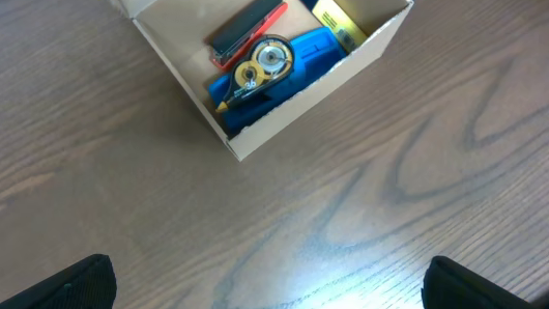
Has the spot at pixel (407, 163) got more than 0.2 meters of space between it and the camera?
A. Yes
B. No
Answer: A. Yes
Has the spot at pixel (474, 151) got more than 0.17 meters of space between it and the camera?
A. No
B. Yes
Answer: B. Yes
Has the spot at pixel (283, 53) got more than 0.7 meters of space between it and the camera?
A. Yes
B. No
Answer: B. No
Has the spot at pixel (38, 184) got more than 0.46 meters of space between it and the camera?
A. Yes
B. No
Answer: B. No
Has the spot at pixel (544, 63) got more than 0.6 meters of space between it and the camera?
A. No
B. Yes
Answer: A. No
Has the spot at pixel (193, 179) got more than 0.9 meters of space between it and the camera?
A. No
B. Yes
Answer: A. No
